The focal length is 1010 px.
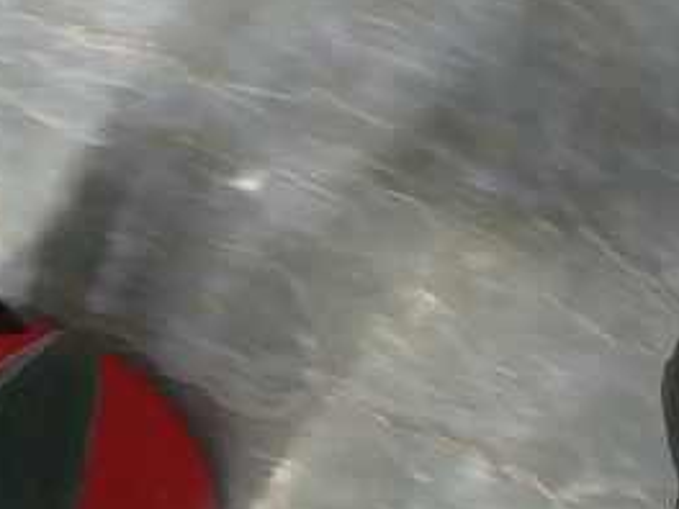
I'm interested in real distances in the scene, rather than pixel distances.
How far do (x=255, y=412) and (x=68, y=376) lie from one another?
6.5 centimetres

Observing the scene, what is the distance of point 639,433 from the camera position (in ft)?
0.60

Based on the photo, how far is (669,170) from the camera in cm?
16.0

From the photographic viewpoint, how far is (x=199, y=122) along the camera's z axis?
0.18m

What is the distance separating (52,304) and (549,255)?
0.324 ft

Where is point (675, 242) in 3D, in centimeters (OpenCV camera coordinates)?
(5.6, -0.2, 16.5)

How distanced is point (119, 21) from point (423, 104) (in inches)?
2.14

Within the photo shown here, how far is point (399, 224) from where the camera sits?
177mm

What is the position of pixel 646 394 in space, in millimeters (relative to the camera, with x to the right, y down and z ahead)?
(55, 25, 178)

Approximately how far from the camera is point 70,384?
14.3 cm

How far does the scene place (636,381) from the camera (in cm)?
17.8

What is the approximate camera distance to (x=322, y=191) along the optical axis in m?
0.18

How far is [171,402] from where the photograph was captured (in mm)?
206

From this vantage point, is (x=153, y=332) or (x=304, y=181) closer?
(x=304, y=181)

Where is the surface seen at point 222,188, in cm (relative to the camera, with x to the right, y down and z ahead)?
(-2.1, -1.2, 18.3)

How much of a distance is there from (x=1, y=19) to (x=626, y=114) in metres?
0.11

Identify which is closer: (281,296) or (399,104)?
(399,104)

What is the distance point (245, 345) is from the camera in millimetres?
196

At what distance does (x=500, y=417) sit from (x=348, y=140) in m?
0.06

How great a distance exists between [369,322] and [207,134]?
0.04m

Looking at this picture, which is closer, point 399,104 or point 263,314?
point 399,104
